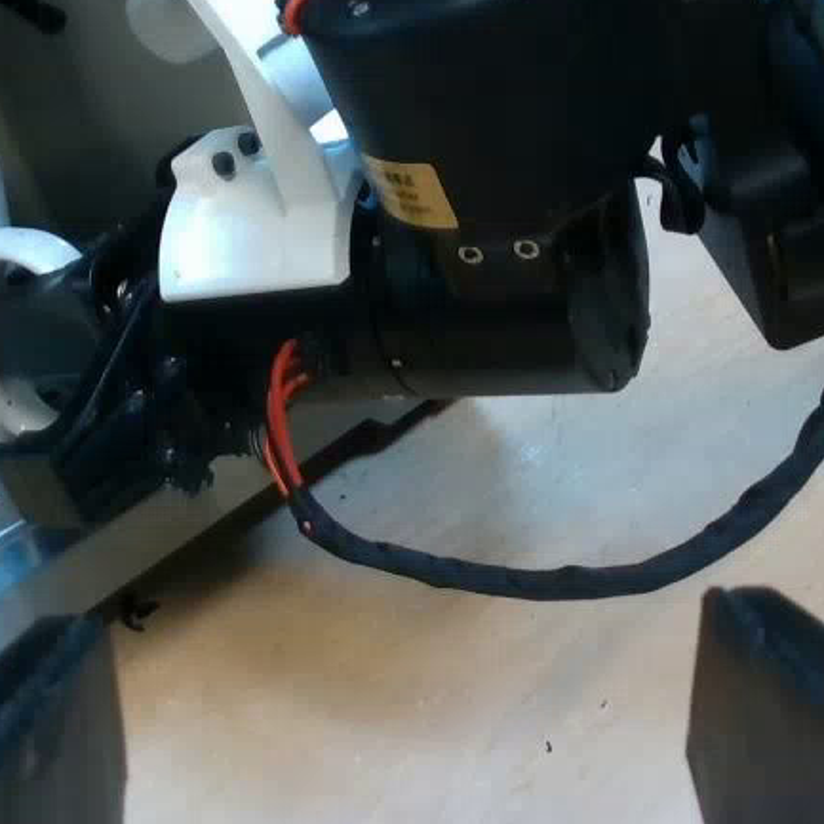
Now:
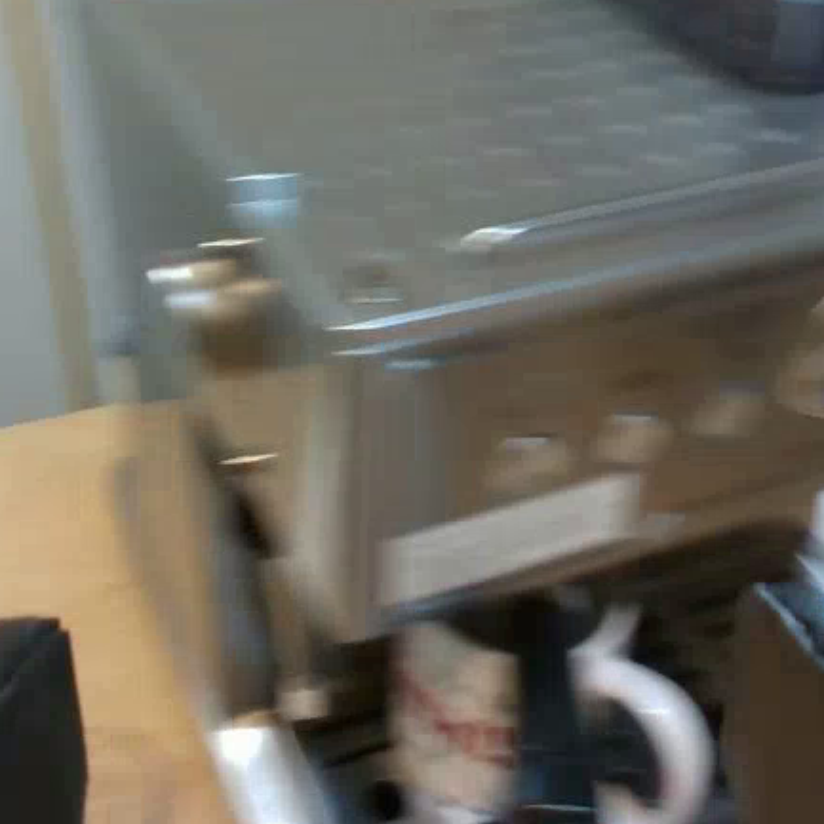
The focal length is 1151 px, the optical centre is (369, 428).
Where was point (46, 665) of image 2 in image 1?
on the gripper
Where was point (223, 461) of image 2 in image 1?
out of view
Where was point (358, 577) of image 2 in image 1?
out of view
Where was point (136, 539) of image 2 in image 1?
out of view
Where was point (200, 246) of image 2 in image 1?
out of view
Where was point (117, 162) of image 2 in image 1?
out of view
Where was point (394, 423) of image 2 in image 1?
out of view
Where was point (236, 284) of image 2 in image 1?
out of view
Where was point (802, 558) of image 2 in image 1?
hidden
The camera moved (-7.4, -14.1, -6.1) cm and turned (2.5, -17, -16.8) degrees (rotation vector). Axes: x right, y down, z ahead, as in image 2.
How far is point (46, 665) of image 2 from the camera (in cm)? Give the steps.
In image 1: it moves with the camera, so can't triangulate
Depth ≈ 10.8 cm
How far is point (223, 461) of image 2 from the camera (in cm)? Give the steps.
In image 1: out of view, so can't triangulate
Depth ≈ 37.2 cm
